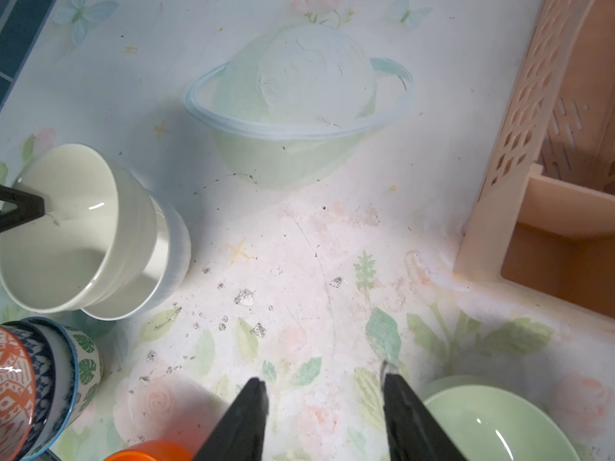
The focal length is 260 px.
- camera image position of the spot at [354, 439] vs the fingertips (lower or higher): Lower.
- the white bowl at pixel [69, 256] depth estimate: 219 millimetres.
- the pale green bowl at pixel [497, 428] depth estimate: 222 millimetres.
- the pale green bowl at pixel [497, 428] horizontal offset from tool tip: 154 millimetres to the right.
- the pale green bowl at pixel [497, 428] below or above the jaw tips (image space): Below.
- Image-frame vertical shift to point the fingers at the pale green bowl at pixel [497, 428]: Down.
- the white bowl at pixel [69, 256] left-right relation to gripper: Left.
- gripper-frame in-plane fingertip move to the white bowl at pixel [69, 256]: 210 millimetres to the left / 23 millimetres down.
